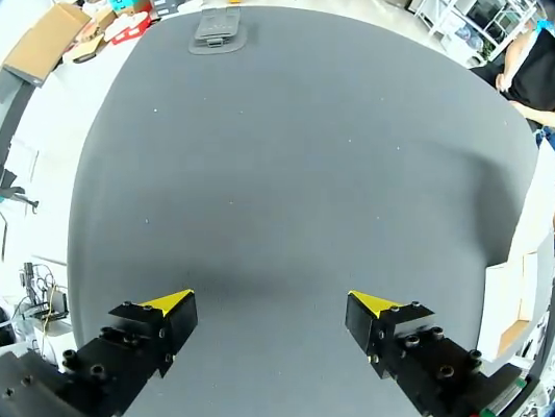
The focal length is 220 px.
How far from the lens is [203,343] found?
162 millimetres

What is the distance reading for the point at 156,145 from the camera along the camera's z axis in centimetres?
19.5

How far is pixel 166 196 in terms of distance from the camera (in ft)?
0.610

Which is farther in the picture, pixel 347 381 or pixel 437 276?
pixel 437 276

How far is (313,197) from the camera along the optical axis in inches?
7.74

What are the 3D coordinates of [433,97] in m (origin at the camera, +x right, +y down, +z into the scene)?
(0.245, -0.176, 0.247)

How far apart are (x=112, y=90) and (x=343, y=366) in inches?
17.08

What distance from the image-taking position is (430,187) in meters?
0.212

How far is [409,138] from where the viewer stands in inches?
8.76

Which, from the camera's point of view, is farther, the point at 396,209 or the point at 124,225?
the point at 396,209

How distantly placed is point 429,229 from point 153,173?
0.295m

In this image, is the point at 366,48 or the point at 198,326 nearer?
the point at 198,326

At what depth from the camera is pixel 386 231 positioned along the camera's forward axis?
19.6 centimetres

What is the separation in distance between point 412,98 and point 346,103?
0.392 feet

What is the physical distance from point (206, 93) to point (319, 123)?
128 mm

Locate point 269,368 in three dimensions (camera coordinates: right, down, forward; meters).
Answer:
(-0.007, 0.145, 0.161)

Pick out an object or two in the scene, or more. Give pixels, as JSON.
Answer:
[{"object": "box", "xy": [508, 293]}]

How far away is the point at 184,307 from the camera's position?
87 millimetres
